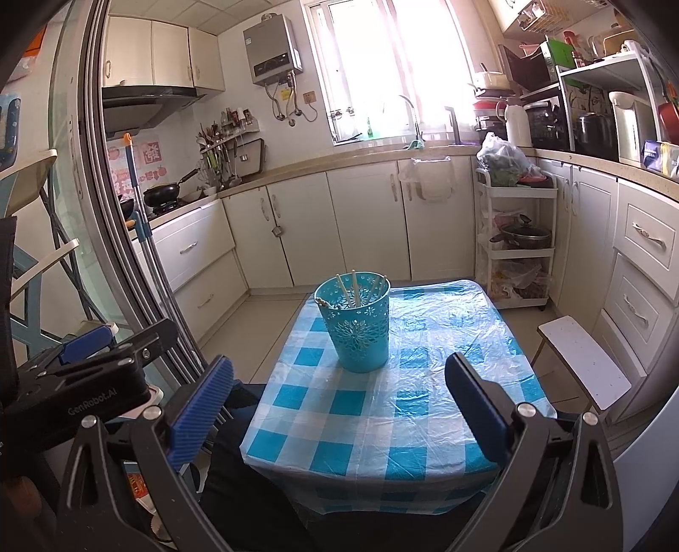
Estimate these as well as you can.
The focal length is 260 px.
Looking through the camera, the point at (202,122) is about 165cm away.
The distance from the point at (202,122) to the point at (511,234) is 233cm.
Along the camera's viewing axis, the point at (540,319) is 98cm out.
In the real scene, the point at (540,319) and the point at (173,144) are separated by 273cm, point to point.
